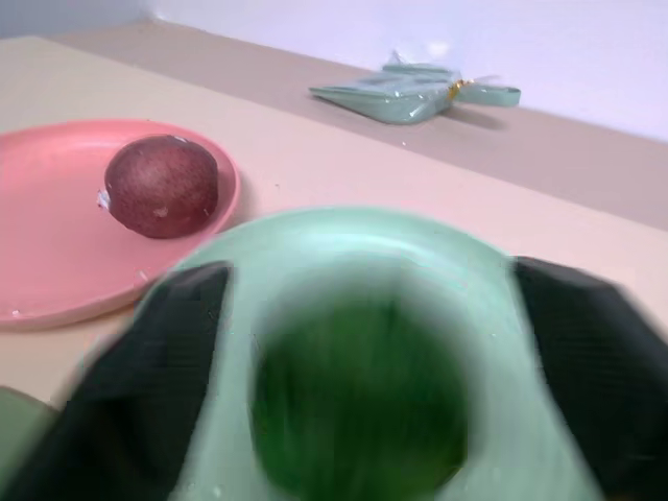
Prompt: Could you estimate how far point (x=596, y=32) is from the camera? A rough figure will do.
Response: 0.39 m

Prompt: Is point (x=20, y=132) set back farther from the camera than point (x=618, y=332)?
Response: yep

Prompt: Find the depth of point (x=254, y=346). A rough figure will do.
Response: 0.18 m

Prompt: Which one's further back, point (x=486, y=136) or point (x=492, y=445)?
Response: point (x=486, y=136)

